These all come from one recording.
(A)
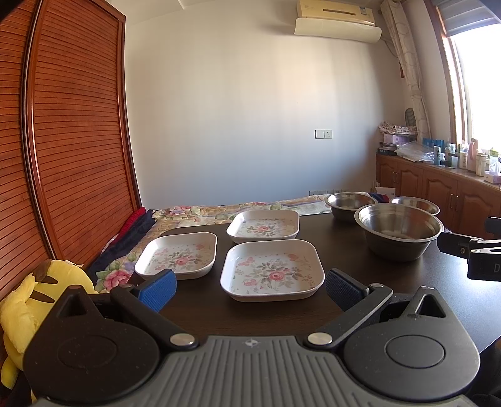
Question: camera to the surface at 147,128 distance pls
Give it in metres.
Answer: about 2.05 m

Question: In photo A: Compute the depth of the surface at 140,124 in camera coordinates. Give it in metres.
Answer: about 2.03 m

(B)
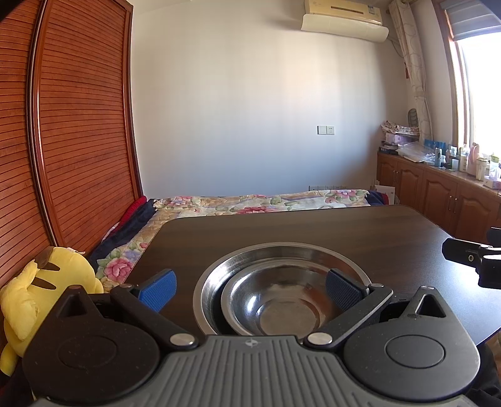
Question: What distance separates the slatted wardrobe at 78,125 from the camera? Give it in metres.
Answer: about 0.72 m

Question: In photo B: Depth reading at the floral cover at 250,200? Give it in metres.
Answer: about 1.51 m

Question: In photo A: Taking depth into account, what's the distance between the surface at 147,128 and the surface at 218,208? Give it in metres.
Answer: about 1.27 m

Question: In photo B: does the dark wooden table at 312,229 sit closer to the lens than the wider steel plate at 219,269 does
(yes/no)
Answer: no

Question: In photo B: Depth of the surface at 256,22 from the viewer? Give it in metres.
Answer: about 1.68 m

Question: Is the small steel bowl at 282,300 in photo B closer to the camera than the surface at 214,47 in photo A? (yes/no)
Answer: yes

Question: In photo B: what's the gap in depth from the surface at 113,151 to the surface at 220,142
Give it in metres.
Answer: about 1.11 m

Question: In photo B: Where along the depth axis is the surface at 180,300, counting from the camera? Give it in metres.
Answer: about 0.30 m

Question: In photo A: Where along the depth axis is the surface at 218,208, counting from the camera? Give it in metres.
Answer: about 1.55 m

